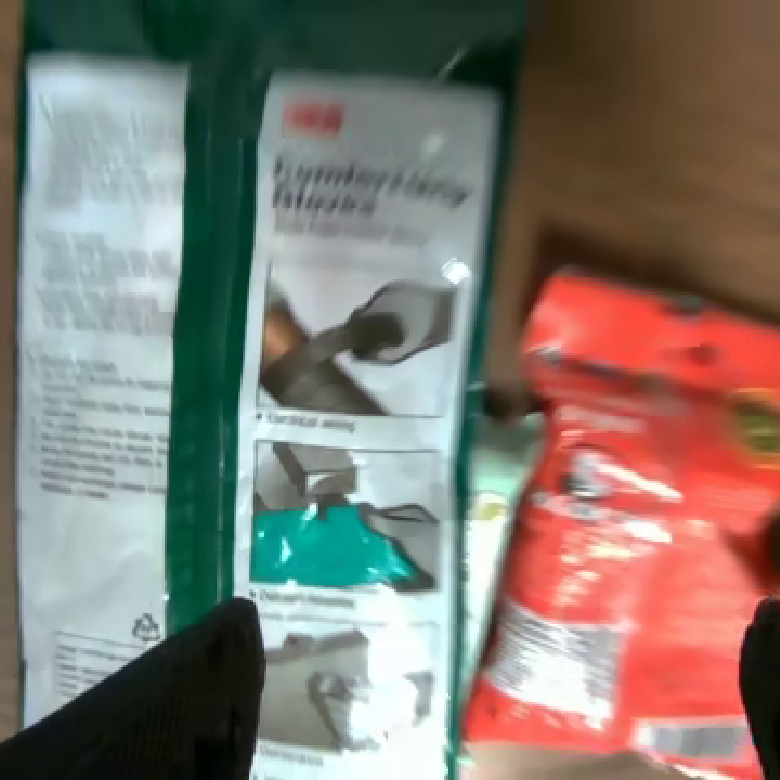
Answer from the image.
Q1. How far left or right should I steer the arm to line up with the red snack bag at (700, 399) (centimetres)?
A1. 6.4 centimetres to the right

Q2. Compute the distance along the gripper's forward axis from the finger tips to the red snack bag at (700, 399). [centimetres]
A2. 12.5 centimetres

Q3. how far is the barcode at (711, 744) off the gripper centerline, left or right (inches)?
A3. 2.8 inches to the right

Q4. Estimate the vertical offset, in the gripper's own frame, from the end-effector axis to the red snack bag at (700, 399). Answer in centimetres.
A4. 2.6 centimetres down

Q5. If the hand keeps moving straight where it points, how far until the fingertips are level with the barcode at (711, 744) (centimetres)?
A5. 8.8 centimetres

